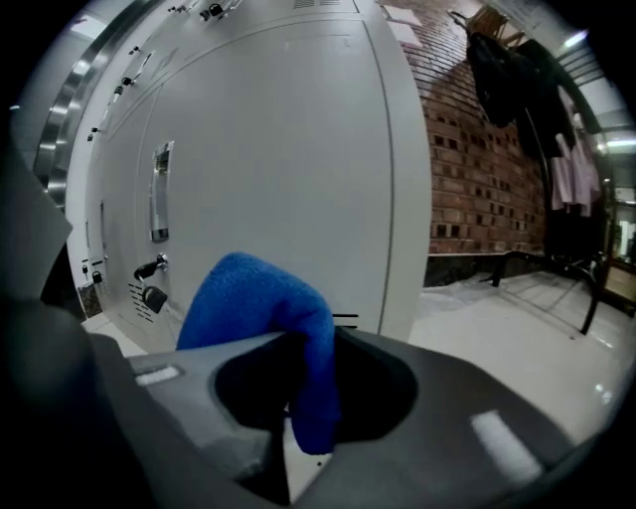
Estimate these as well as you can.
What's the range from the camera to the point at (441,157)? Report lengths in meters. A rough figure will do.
0.43 m.
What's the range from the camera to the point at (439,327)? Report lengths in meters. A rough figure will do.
0.30 m.
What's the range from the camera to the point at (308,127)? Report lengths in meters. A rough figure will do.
0.09 m.
